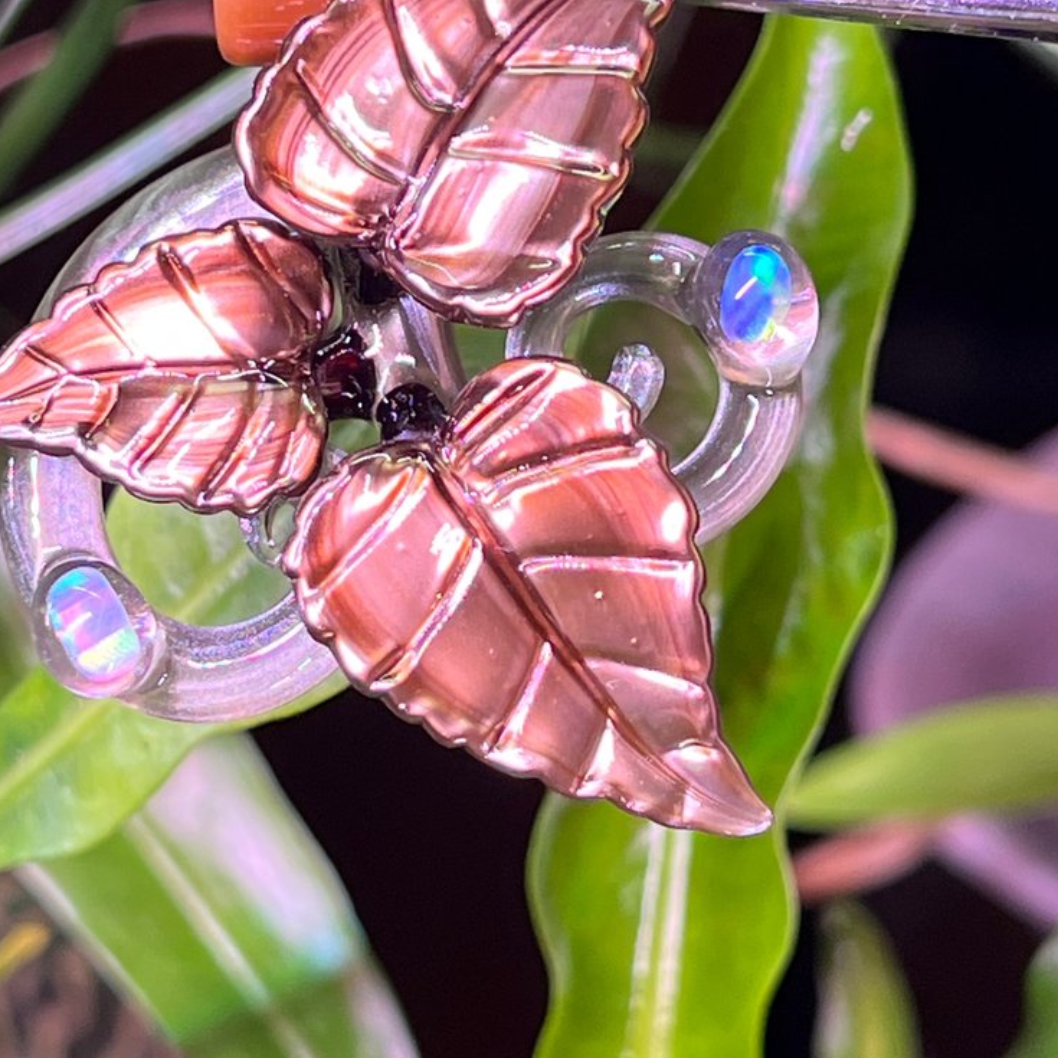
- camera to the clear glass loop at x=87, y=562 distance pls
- 8.3 centimeters or so.
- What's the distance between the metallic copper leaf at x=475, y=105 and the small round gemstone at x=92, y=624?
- Best guess: 2.7 centimeters.
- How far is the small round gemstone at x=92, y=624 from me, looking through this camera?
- Looks like 8.1 centimeters.
